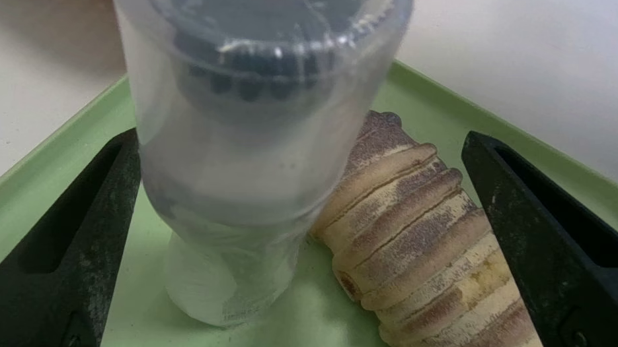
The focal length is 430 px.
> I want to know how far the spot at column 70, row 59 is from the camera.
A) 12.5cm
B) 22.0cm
B
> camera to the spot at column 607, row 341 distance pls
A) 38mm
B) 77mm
B
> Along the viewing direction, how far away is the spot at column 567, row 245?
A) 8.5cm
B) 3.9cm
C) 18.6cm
A
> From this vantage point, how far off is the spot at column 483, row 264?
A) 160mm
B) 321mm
A
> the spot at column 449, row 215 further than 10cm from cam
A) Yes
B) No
A
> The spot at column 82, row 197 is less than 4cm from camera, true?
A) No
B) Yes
A
